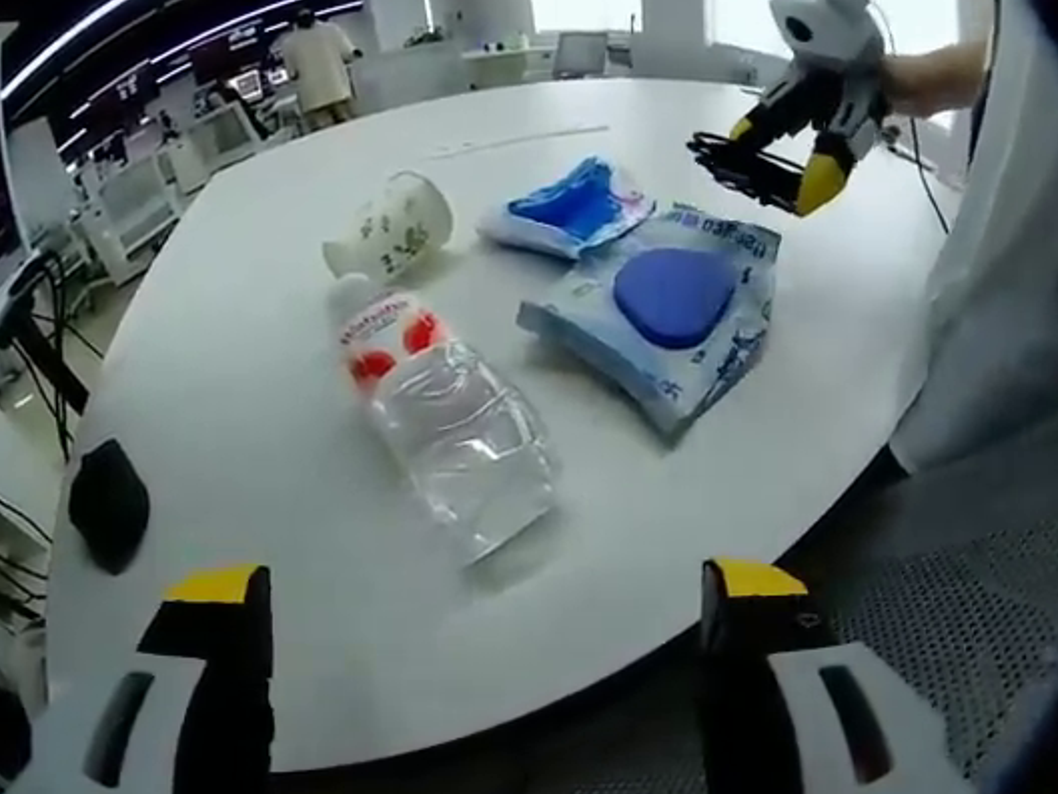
[request] With the gripper opened to 21 millimeters, will the bottle fit between the fingers? Yes or no?
[reply] No.
[request] Between the bottle at pixel (461, 432) and the blue packet at pixel (676, 381), how far is it?
[reply] About 115 millimeters.
[request] If I'm looking through this camera, how far away is the blue packet at pixel (676, 381)?
[reply] About 200 millimeters.
